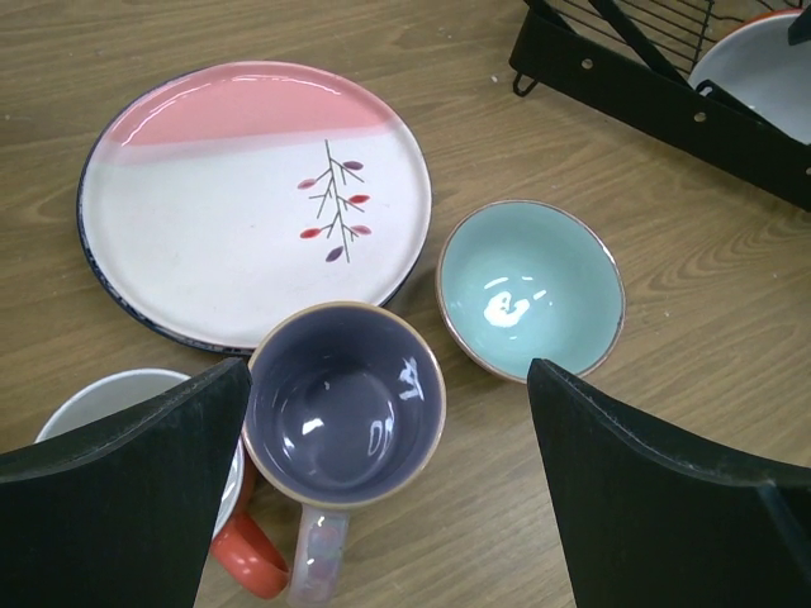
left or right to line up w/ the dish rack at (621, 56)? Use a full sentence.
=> To grasp the dish rack, the jaws have to slide right.
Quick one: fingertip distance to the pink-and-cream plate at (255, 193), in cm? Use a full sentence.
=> The separation between the fingertips and the pink-and-cream plate measures 20.8 cm.
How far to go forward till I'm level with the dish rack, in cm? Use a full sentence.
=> Moving straight along its axis, the tool tip reaches the level of the dish rack after 29.4 cm.
